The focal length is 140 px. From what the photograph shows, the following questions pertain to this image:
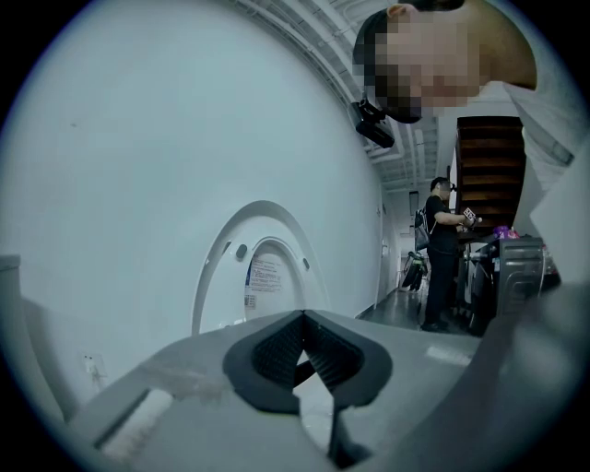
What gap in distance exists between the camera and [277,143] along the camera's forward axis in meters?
0.54

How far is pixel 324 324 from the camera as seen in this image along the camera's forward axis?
3.25 inches

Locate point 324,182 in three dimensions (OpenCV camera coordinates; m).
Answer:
(0.164, -0.343, 0.817)

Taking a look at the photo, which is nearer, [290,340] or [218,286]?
[290,340]

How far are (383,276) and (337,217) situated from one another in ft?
6.45

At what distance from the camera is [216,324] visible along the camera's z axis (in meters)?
0.20

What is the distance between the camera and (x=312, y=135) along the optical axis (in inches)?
29.20

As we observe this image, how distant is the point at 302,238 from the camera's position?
51.7 centimetres

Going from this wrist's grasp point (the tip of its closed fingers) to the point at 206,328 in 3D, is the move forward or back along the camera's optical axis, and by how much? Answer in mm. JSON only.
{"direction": "forward", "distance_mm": 75}

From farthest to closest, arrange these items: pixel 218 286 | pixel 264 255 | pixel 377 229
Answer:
pixel 377 229, pixel 264 255, pixel 218 286

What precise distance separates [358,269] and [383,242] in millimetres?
1403

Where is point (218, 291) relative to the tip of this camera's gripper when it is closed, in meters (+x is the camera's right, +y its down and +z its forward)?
(-0.158, 0.047, 0.122)

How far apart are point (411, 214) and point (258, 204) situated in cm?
415.9

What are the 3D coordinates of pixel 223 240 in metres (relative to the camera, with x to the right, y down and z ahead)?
(-0.166, 0.004, 0.287)

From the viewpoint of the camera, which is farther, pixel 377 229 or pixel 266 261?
pixel 377 229

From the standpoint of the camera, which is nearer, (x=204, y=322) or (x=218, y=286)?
(x=204, y=322)

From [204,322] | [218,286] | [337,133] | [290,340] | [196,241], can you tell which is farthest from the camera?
[337,133]

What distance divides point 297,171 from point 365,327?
67.3 cm

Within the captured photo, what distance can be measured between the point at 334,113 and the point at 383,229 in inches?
77.55

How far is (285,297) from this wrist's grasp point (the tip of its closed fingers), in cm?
34.6

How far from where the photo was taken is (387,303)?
7.520 feet

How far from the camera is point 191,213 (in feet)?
1.01

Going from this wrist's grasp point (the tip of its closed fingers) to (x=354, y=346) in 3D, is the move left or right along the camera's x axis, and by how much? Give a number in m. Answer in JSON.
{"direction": "right", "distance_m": 0.020}

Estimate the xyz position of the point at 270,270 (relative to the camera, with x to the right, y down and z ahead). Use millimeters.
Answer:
(-85, 99, 414)

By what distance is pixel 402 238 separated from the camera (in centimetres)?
453.5

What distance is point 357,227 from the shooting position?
1.20 meters

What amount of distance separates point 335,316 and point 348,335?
26 mm
